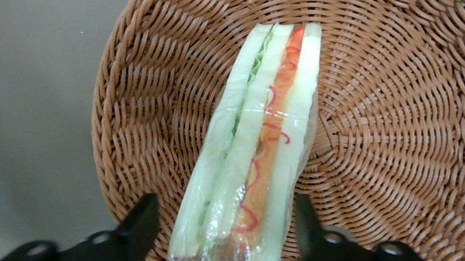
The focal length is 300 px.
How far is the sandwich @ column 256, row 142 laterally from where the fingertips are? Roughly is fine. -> Roughly 15 mm right for the sandwich @ column 256, row 142.
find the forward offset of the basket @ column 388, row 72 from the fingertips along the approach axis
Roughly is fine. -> Estimated 62 mm.
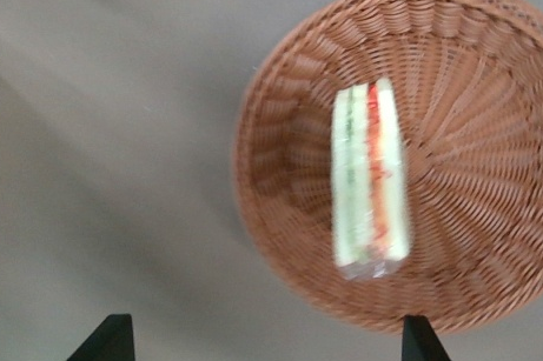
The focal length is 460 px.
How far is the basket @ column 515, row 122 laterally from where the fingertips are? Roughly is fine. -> Roughly 189 mm right for the basket @ column 515, row 122.
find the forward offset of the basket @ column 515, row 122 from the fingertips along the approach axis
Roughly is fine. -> Estimated 231 mm.
